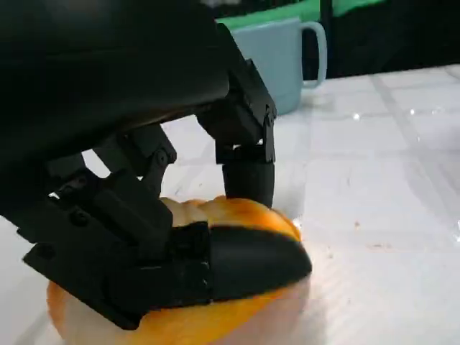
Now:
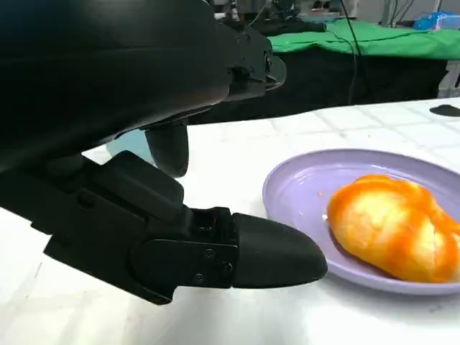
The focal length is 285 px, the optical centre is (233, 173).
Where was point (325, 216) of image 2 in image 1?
out of view
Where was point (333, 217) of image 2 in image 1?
out of view
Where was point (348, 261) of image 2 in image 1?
out of view
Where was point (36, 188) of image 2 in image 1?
on the gripper
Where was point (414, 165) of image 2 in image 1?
out of view
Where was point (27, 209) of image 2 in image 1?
on the gripper
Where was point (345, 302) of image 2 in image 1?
out of view
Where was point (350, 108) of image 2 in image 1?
out of view
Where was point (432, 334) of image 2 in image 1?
out of view
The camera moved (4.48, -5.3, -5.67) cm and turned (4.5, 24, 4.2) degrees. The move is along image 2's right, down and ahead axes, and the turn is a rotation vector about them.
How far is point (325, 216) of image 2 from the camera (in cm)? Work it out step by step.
Match in image 1: out of view, so can't triangulate
Depth ≈ 25.6 cm
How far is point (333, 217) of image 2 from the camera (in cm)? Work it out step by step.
Match in image 1: out of view, so can't triangulate
Depth ≈ 21.9 cm
